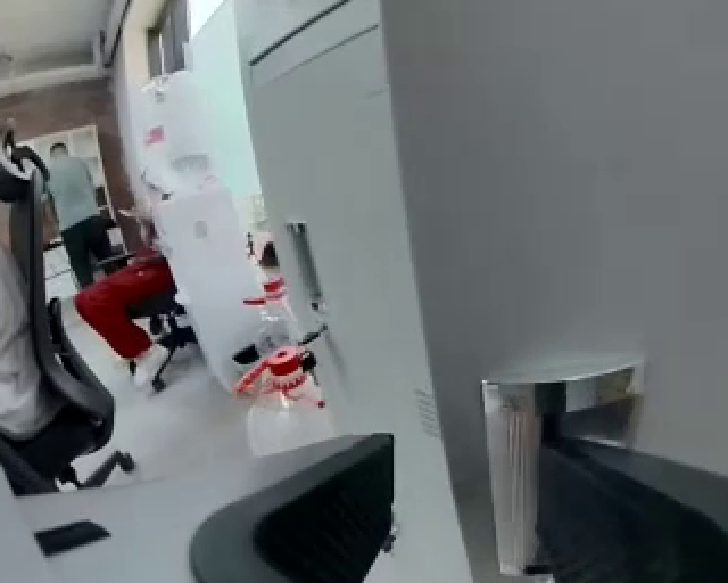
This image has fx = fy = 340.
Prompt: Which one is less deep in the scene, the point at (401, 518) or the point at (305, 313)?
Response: point at (305, 313)

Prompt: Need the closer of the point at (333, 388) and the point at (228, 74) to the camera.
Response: point at (333, 388)

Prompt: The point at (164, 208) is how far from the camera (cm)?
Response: 134.2

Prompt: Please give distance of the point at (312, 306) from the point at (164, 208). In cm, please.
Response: 122.5

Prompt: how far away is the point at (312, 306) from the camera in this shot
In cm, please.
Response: 42.9

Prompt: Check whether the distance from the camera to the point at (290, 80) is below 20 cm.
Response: no

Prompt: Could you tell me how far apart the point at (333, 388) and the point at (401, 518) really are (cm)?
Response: 28.0

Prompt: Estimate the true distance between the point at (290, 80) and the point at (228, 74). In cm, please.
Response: 220.3

